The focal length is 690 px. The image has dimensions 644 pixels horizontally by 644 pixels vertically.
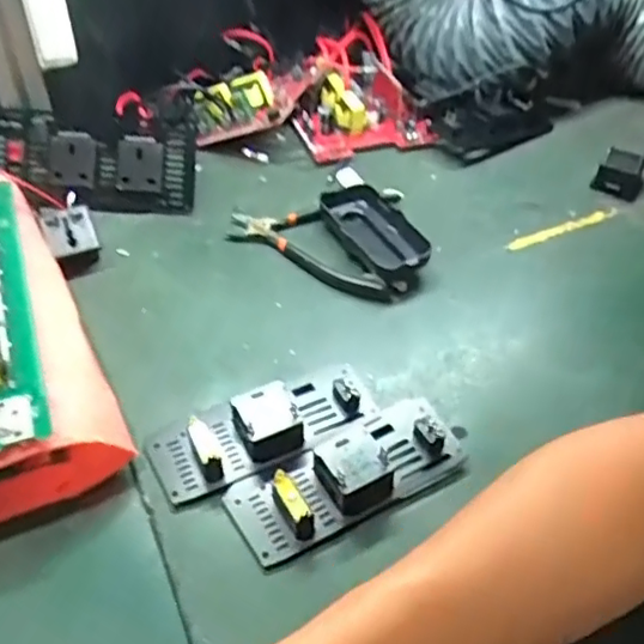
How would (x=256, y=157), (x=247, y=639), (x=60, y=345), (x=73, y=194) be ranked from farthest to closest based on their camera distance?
(x=256, y=157), (x=73, y=194), (x=60, y=345), (x=247, y=639)

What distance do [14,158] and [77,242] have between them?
129 millimetres

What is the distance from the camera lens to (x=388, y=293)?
0.527 meters

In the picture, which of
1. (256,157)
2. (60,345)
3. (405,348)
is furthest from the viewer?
(256,157)

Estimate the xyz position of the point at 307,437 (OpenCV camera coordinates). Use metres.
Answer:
(-0.009, 0.072, 0.429)

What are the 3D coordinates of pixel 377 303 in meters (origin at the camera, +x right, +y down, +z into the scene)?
(0.043, -0.014, 0.524)

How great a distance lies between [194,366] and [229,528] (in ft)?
0.428

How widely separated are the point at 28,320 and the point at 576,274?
41.1cm

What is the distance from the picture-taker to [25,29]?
1.799 ft

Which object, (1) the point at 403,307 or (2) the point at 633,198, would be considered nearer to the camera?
(1) the point at 403,307

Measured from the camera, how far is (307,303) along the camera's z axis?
51.6 centimetres

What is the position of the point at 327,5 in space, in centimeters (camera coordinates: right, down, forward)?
(0.6, -32.6, 70.7)

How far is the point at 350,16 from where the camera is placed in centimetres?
72.4

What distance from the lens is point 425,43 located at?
2.214 ft

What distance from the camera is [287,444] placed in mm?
422

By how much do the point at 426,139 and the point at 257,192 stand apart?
0.181m

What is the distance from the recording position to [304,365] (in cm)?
47.5

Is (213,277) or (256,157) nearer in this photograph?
(213,277)

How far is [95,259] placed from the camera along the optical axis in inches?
21.37

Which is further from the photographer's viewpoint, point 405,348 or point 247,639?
point 405,348

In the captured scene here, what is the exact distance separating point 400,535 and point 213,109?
0.447 metres

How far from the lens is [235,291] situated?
531 mm

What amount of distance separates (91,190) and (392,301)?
27.4 cm
